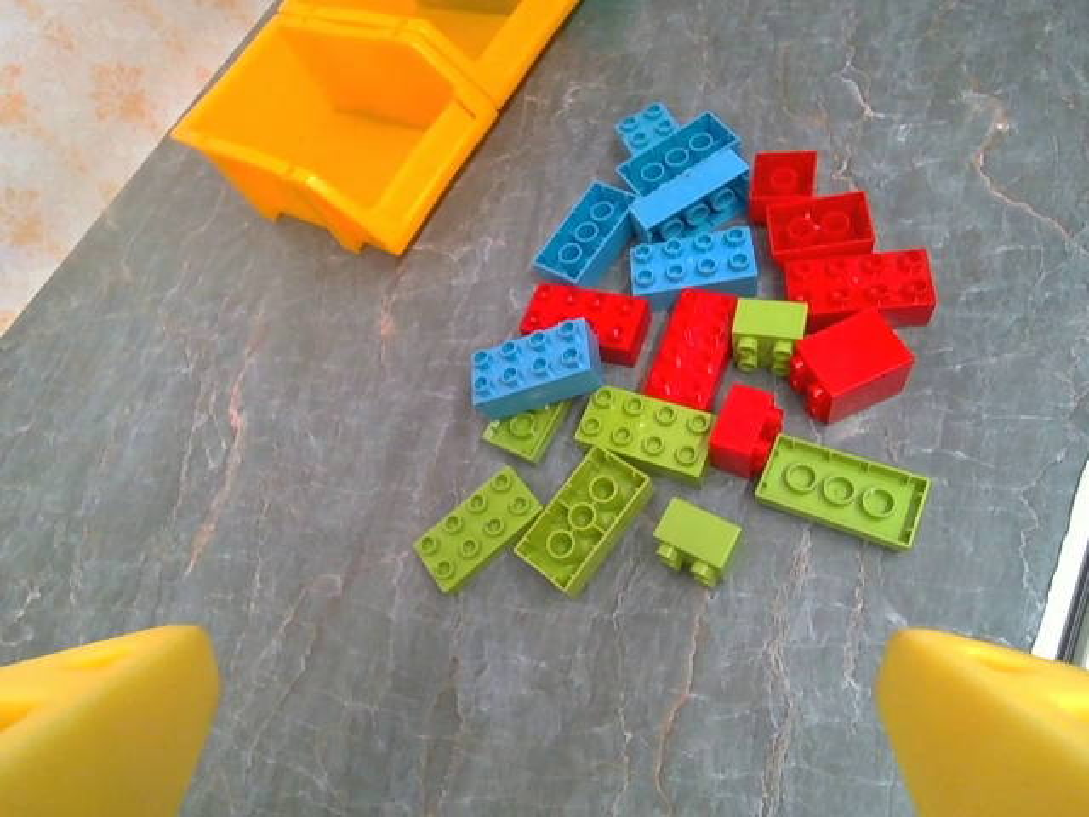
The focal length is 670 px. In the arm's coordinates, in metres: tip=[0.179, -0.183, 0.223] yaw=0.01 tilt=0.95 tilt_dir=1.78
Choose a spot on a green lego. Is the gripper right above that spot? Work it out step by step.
Green lego: pixel (872, 501)
Going straight down, the gripper lands at: (688, 718)
Offset right in the picture: about 0.086 m
Offset up in the picture: about 0.082 m
Picture right, in the arm's axes = (cos(yaw), sin(yaw)) = (cos(0.01), sin(0.01)) = (1.000, 0.010)
Picture up, in the arm's axes = (-sin(yaw), cos(yaw)) = (-0.010, 1.000)
Move = offset right * picture right + offset up * picture up = 0.086 * (1.000, 0.010) + 0.082 * (-0.010, 1.000) = (0.085, 0.083) m
Target = tip + move = (0.179, -0.183) + (0.085, 0.083) = (0.264, -0.100) m
Distance to move = sqrt(0.085^2 + 0.083^2) = 0.119 m
Lined up (within 0.02 m)? 0.119 >= 0.02, so no
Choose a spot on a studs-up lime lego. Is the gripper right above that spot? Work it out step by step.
Studs-up lime lego: pixel (494, 518)
Going straight down, the gripper lands at: (688, 718)
Offset right in the picture: about -0.083 m
Offset up in the picture: about 0.090 m
Picture right, in the arm's axes = (cos(yaw), sin(yaw)) = (cos(0.01), sin(0.01)) = (1.000, 0.010)
Picture up, in the arm's axes = (-sin(yaw), cos(yaw)) = (-0.010, 1.000)
Move = offset right * picture right + offset up * picture up = -0.083 * (1.000, 0.010) + 0.090 * (-0.010, 1.000) = (-0.084, 0.089) m
Target = tip + move = (0.179, -0.183) + (-0.084, 0.089) = (0.095, -0.094) m
Distance to move = sqrt((-0.084)^2 + 0.089^2) = 0.122 m
Lined up (within 0.02 m)? 0.122 >= 0.02, so no
